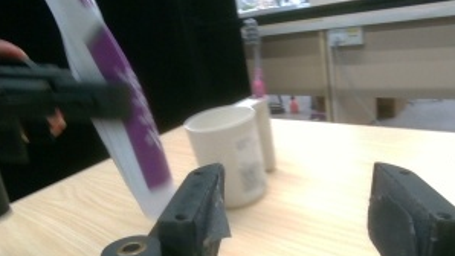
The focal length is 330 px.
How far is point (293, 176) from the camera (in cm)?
41.6
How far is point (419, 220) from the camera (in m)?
0.076
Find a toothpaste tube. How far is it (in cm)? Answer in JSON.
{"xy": [98, 63], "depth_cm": 19.6}
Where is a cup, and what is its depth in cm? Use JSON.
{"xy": [212, 147], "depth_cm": 33.5}
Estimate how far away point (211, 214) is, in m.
0.086
